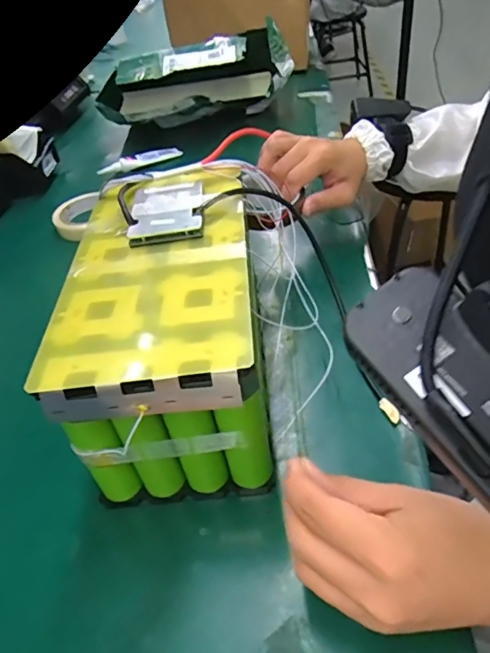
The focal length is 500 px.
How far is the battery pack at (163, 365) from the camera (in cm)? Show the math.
Endpoints: (117, 188), (117, 502)
Real span ≈ 26.9 cm
Span in the image = 502 − 188 = 314 px
Depth = focal length × real span ÷ span in the image = 500 × 26.9 ÷ 314 = 42.8 cm
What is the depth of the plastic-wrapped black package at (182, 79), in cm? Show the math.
Endpoints: (100, 113), (292, 59)
Real span ≈ 34.8 cm
Span in the image = √((292 − 100)² + (113 − 59)²) = 199 px
Depth = focal length × real span ÷ span in the image = 500 × 34.8 ÷ 199 = 87.4 cm
